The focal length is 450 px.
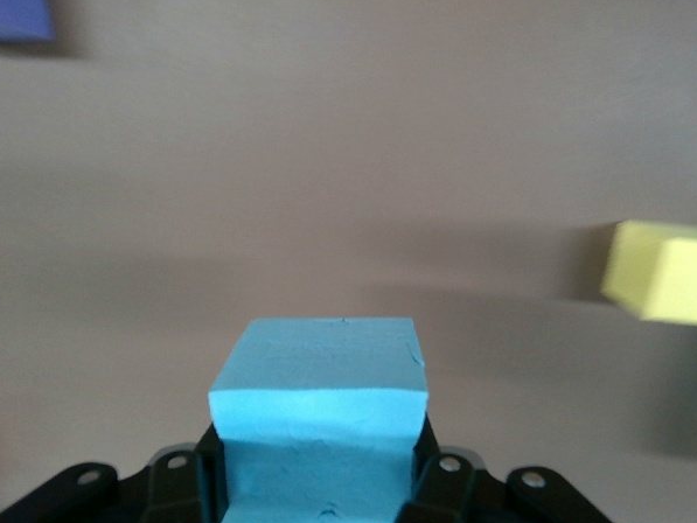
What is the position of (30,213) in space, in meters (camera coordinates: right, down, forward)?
(-0.258, -0.039, 0.368)

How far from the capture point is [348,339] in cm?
15.3

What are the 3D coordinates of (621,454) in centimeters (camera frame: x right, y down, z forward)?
(25.6, 18.1, 41.5)

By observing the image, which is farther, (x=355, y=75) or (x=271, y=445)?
(x=355, y=75)

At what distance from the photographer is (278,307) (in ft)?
1.259

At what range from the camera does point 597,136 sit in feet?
1.100

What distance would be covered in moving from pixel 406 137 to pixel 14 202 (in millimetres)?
319

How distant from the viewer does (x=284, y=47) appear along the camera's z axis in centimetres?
32.6

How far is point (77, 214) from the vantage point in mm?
367

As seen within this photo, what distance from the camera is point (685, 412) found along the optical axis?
40.0cm

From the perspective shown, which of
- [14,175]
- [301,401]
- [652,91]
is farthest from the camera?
[14,175]

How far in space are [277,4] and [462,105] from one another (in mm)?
152

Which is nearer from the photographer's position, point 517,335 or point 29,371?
point 517,335

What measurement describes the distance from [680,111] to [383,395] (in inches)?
13.75

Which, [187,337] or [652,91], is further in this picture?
[187,337]

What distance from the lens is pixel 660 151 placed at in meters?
0.337

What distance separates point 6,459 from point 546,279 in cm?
52.7

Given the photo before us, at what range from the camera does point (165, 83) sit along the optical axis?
33.6cm

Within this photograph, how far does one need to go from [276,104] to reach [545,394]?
335 millimetres

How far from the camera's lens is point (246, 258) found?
373 mm

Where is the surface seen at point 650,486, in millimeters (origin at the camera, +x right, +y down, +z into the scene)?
(289, 215, 424)

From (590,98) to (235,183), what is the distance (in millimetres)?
276

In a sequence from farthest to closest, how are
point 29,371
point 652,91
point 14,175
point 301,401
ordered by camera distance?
1. point 29,371
2. point 14,175
3. point 652,91
4. point 301,401
